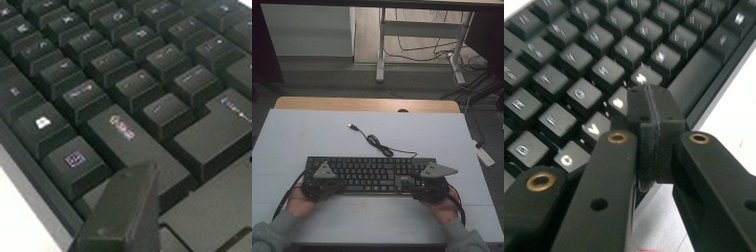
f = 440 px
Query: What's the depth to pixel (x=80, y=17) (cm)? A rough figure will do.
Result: 23 cm.
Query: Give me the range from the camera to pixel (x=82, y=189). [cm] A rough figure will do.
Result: 15 cm.
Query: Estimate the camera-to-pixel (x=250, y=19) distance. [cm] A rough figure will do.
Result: 20 cm.
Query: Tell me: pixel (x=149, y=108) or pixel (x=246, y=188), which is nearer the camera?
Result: Pixel (x=246, y=188).
